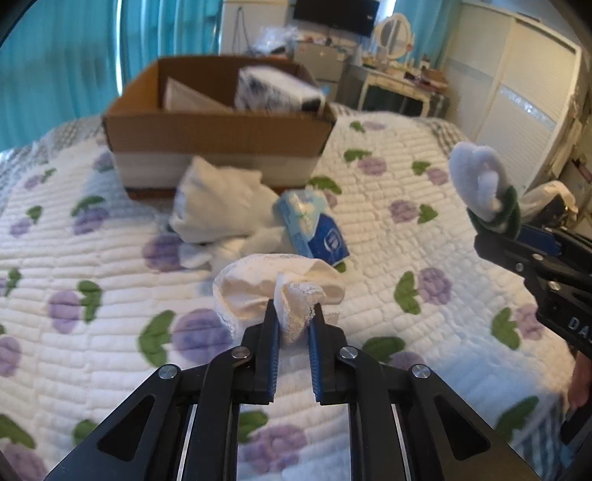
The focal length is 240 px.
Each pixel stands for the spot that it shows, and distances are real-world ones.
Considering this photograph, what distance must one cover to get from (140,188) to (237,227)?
125 mm

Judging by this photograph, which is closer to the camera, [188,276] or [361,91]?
[188,276]

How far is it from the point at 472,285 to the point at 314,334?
0.210 meters

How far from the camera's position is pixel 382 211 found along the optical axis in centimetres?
28.3

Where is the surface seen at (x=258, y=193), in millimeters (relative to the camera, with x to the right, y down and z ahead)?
(-32, -40, 199)

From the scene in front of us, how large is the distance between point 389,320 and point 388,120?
1.251 feet

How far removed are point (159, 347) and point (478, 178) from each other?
22.1 centimetres

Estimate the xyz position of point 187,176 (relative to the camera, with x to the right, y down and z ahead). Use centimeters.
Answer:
(-8.2, -4.9, 16.3)

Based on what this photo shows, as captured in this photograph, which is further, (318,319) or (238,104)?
(238,104)

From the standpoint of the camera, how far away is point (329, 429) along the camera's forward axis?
0.125m

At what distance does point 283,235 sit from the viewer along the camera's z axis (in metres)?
0.197

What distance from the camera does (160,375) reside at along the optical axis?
0.186 ft

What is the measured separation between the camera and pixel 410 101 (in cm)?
180.8

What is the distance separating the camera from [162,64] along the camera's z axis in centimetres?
22.1

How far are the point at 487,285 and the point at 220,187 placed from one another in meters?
0.273

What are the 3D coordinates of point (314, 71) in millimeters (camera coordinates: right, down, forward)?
(139, -1239, 1410)

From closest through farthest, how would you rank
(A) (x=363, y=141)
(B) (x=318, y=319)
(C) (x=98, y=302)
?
(B) (x=318, y=319) → (C) (x=98, y=302) → (A) (x=363, y=141)

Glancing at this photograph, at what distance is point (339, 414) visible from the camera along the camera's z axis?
133 millimetres

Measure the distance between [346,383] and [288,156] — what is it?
0.655 ft

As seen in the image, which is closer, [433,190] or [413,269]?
[413,269]

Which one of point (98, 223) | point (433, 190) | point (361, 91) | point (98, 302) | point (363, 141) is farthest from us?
point (361, 91)

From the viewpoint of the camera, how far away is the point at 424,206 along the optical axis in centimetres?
28.8

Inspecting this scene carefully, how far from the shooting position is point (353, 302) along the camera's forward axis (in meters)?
0.198
